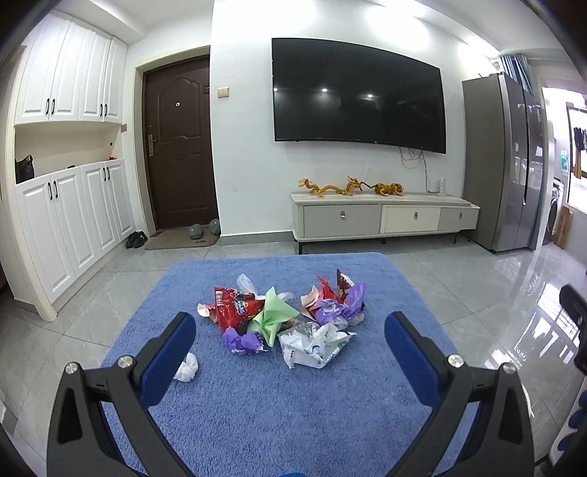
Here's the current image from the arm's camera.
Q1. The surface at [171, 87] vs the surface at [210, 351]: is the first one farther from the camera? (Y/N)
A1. Y

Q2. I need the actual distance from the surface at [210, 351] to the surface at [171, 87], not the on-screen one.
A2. about 8.6 feet

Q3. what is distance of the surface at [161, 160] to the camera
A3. about 6.7 feet

